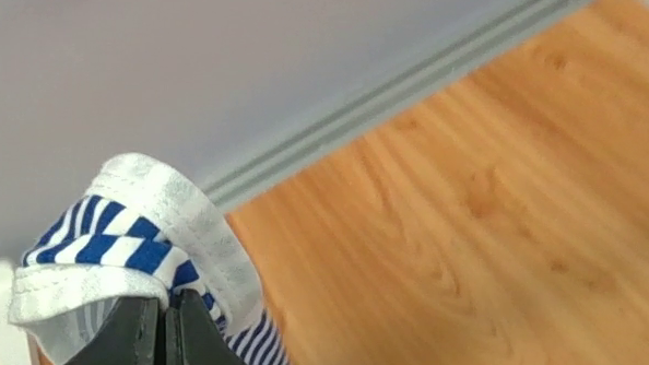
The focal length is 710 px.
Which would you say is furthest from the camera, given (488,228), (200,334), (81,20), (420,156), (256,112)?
(256,112)

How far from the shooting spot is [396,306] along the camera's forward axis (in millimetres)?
518

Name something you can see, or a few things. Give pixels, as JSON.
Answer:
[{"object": "strap", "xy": [134, 197]}]

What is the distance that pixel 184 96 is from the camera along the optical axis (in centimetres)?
58.3

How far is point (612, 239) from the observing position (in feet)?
1.719

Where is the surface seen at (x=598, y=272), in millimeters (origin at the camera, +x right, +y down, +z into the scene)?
(176, 61, 512)

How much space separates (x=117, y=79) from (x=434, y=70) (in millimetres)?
285

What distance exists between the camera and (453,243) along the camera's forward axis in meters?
0.540

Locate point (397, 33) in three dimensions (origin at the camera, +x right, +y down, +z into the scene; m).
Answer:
(0.061, -0.134, 0.670)

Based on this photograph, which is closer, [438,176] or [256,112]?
[438,176]

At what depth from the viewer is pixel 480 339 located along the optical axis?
0.496 meters

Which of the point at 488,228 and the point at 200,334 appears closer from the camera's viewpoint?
the point at 200,334

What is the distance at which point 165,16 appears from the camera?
52.3 cm

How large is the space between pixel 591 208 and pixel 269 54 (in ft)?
0.882

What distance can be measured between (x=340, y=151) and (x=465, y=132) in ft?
0.321

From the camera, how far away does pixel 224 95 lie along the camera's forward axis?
1.988ft

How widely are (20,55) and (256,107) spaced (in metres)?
0.224

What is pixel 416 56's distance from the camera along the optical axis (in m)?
0.691
